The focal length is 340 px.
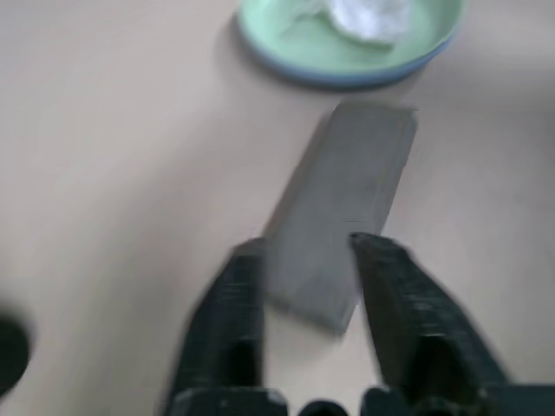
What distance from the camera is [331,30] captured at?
11.76 inches

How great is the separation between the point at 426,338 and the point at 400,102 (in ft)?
0.756

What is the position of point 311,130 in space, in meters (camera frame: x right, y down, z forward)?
(0.025, -0.058, 0.250)

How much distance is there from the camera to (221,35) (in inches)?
12.27

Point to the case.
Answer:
(348,190)

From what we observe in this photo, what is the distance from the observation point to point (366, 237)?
0.301 ft

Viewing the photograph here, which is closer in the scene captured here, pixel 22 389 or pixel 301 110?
pixel 22 389

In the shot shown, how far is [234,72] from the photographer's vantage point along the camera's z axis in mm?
287

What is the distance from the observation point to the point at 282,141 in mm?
247

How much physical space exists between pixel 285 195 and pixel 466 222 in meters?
0.114

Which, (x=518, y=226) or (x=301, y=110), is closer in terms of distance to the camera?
(x=518, y=226)

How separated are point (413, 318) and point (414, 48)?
0.884ft

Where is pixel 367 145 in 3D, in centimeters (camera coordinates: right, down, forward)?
(6.1, -4.4, 23.1)

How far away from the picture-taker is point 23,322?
0.655 ft

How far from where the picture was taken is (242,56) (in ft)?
0.975

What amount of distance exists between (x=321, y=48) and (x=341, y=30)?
0.102 feet

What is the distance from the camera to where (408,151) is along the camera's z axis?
22.8 centimetres

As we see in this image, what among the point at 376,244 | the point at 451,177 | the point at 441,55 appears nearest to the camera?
the point at 376,244
